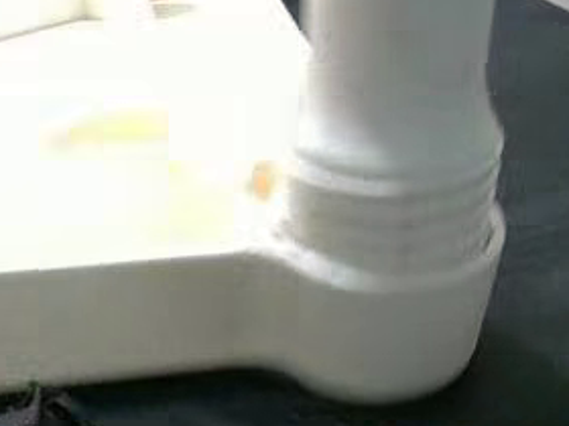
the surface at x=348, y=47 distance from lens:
0.163 metres
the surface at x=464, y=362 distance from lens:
0.191 metres
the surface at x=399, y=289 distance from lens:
0.171 metres
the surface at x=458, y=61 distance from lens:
0.162 metres
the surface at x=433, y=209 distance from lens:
0.167 metres
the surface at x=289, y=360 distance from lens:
0.188 metres
